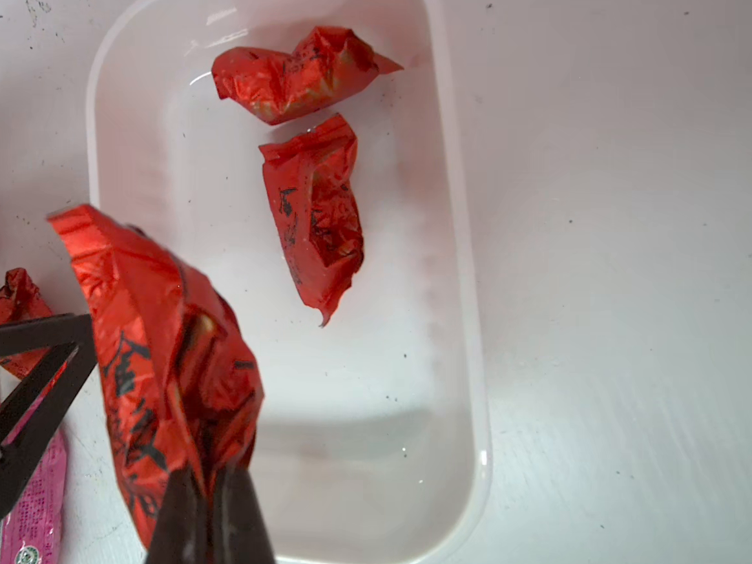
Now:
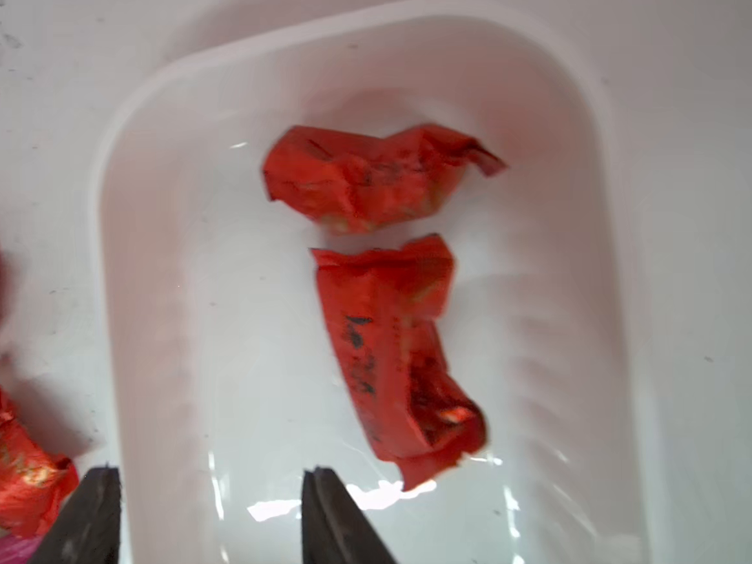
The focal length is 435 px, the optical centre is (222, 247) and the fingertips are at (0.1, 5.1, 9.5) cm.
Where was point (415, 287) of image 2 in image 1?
[322, 154]
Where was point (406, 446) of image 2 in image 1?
[316, 279]
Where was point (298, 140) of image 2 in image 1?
[240, 52]
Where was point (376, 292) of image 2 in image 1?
[299, 166]
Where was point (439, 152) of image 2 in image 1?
[329, 43]
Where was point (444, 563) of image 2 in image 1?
[362, 398]
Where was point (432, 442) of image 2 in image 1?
[327, 263]
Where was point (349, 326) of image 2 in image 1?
[282, 199]
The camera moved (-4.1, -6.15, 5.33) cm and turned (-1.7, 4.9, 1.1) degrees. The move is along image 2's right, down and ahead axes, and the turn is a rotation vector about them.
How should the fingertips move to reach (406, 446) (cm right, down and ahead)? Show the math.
Match in image 1: (316, 279)
Lens distortion: small
With the camera's turn undone = (316, 279) rotated by (1.7, -4.9, -1.1) degrees = (278, 264)
Disparity in y = 264 - 446 = -182 px
Pixels from centre = 264 - 247 = 17 px
Depth = (focal length * move down - pixels from centre * move ahead) / disparity = (435 * (-6.15) - 17 * 5.33) / (-182) = (-2675.25 - 90.61) / (-182) = -2765.86 / (-182) = 15.2 cm
Right of the camera: about 6.5 cm
Down from the camera: about 6.5 cm
From the fingertips = (right, down, depth) - fingertips = (6.5, 6.5, 15.2) - (0.1, 5.1, 9.5) = (6.4, 1.4, 5.7) cm
If I closed now, would that point be between the fingertips? no
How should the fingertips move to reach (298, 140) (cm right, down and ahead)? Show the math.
Match in image 1: (240, 52)
Lens distortion: small, but non-square pixels can throw off triangulation
Depth by eye: about 18.3 cm
Right of the camera: about 3.2 cm
Down from the camera: about -4.2 cm
From the fingertips = (right, down, depth) - fingertips = (3.2, -4.2, 18.3) - (0.1, 5.1, 9.5) = (3.1, -9.3, 8.8) cm
If I closed now, would that point be between the fingertips? no
